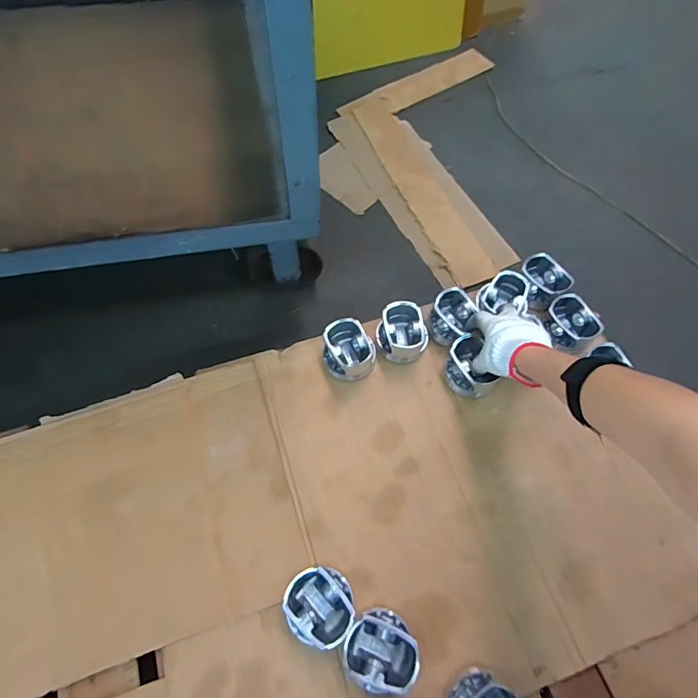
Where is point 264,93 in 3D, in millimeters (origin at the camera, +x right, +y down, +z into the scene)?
(-92, -275, 476)

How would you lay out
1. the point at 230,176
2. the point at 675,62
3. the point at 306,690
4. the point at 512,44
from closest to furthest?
the point at 306,690 < the point at 230,176 < the point at 675,62 < the point at 512,44

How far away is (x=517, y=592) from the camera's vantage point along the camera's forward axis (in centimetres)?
51.3

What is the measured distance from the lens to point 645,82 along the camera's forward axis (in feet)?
3.324

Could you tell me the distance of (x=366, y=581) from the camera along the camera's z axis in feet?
1.686

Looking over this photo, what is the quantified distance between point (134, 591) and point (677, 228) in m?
1.280

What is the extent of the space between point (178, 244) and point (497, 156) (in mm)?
776

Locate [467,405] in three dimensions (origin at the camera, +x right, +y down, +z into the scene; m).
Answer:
(0.165, 0.079, 0.613)

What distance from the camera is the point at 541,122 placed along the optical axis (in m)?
1.173

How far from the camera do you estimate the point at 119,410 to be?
1.978ft

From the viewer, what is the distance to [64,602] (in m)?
0.512

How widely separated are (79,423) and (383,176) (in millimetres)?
758

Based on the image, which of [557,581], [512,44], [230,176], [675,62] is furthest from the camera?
[512,44]

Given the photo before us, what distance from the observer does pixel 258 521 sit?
544 millimetres

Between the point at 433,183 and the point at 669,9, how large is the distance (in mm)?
695

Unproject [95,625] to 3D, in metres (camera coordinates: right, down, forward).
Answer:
(-0.290, 0.316, 0.506)

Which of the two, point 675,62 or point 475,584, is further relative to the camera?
point 675,62

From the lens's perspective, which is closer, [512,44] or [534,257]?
[534,257]

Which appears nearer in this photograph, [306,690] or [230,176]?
[306,690]

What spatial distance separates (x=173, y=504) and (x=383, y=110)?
982 millimetres

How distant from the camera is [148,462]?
22.83 inches

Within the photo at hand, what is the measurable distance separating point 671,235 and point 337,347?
93.3 cm

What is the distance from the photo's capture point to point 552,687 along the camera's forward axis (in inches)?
18.67
